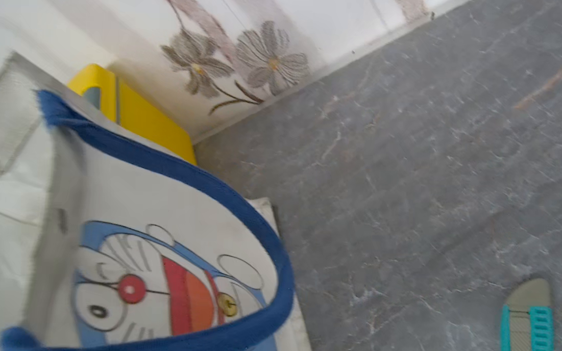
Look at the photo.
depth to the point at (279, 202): 17.2 inches
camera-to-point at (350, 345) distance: 11.4 inches
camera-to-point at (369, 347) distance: 11.0 inches
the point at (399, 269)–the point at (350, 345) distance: 3.0 inches
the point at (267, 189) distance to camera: 18.2 inches
